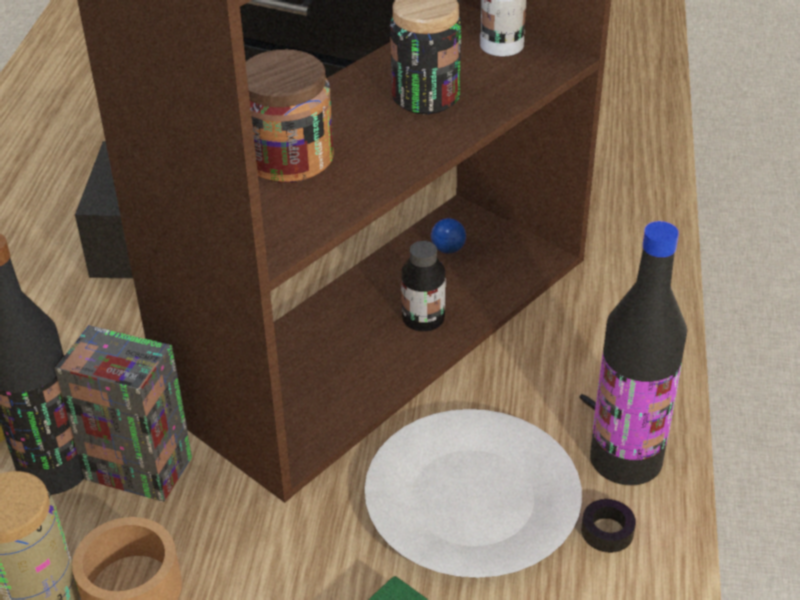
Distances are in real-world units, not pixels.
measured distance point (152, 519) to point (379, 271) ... 0.4 meters
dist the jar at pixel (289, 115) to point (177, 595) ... 0.5 meters
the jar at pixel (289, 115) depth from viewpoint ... 1.2 meters
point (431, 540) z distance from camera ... 1.2 meters
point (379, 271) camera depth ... 1.5 meters
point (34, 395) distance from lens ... 1.2 meters
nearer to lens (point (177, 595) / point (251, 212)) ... Point (251, 212)
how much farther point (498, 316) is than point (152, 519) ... 0.2 meters
